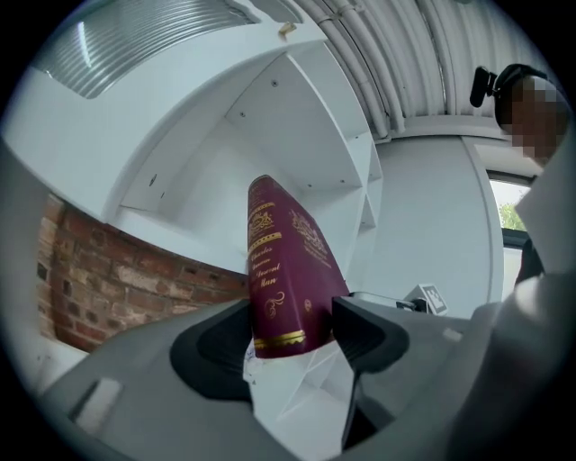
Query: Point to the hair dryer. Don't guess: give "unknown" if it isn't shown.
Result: unknown
Query: For this image, is the book less than 70 millimetres away from the camera? Reply YES or NO. Don't guess: give "unknown" if it isn't shown.
Result: NO
Query: What is the direct line distance between the spot at [189, 172] and the spot at [274, 113]? Roughly is fine. Say it as you would aloud.
Result: two hundred thirty-six millimetres
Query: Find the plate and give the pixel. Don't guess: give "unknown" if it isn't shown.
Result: unknown
